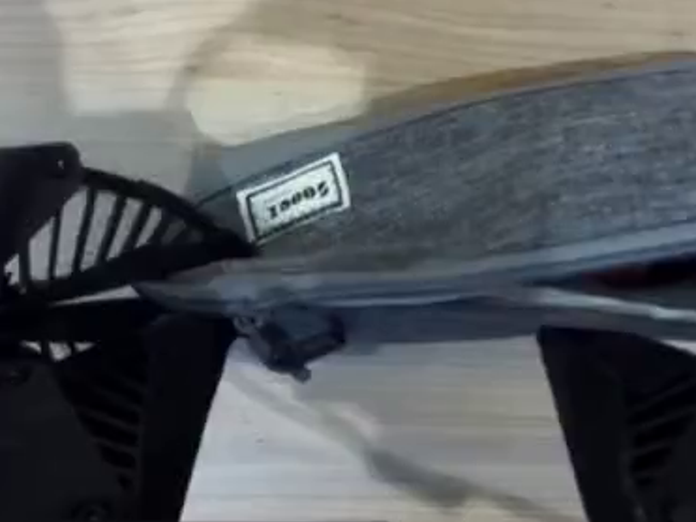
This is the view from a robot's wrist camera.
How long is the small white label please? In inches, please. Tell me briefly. Measured along its longest side, the small white label is about 1.5 inches.
